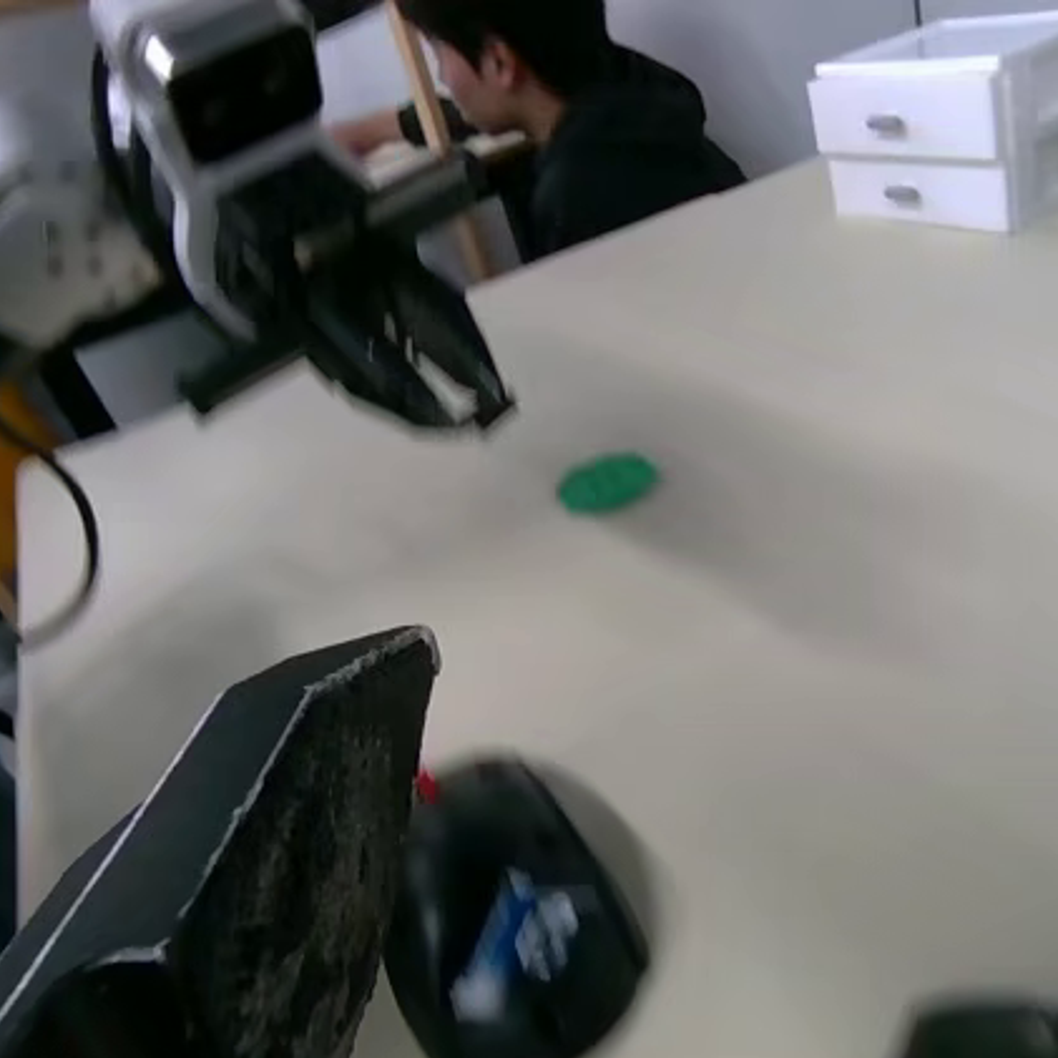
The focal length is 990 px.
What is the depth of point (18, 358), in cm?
35.5
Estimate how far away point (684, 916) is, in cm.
25.6
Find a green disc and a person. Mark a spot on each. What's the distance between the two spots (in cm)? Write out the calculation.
Green disc: pixel (609, 478), depth ≈ 46.0 cm
Person: pixel (551, 99), depth ≈ 115.2 cm
Difference across the image ≈ 54.1 cm
Depth difference = 115.2 − 46.0 = 69.2 cm
Total distance = √(difference across the image² + depth difference²) = √(54.1² + 69.2²) = 87.8 cm
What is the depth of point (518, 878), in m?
0.25
